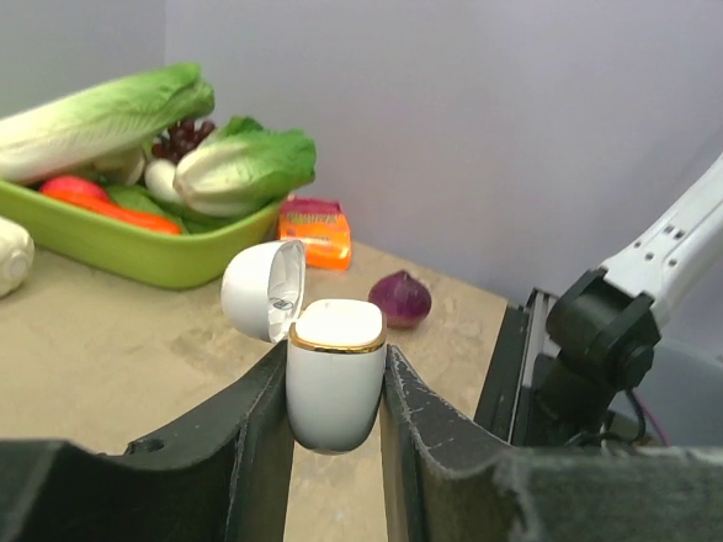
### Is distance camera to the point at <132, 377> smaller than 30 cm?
no

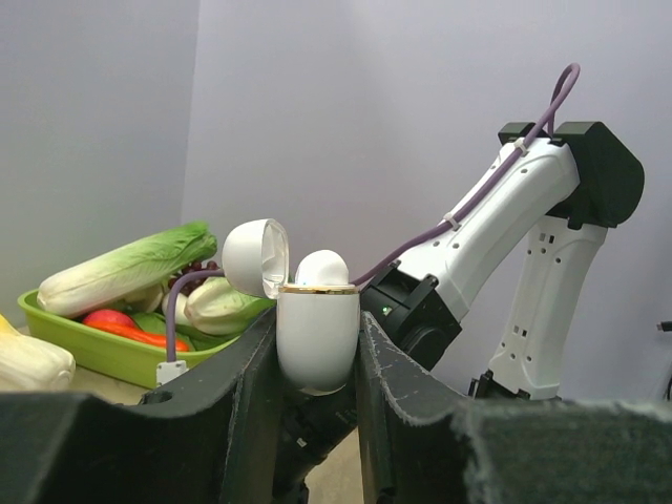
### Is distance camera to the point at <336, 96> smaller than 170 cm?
yes

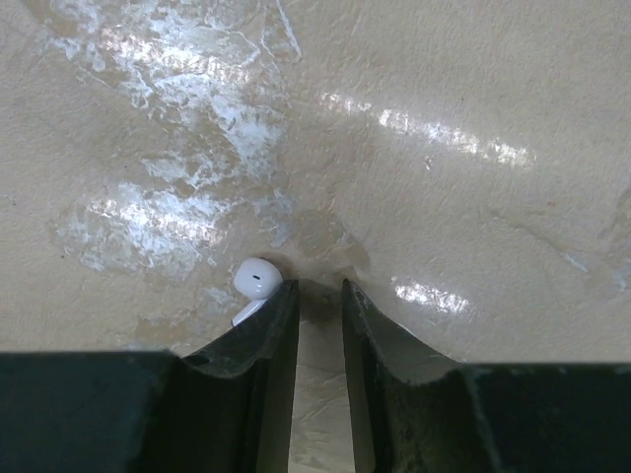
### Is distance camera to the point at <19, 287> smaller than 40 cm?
yes

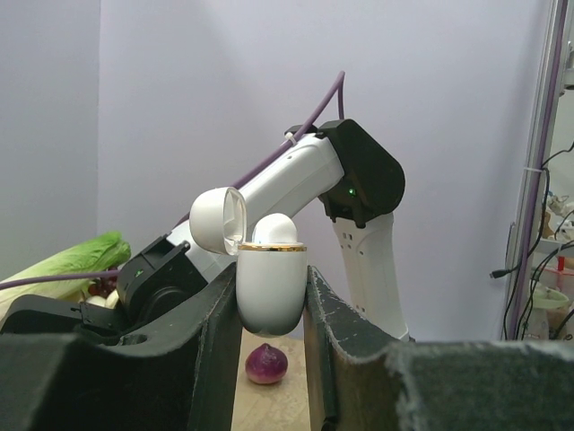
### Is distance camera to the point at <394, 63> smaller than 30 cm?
no

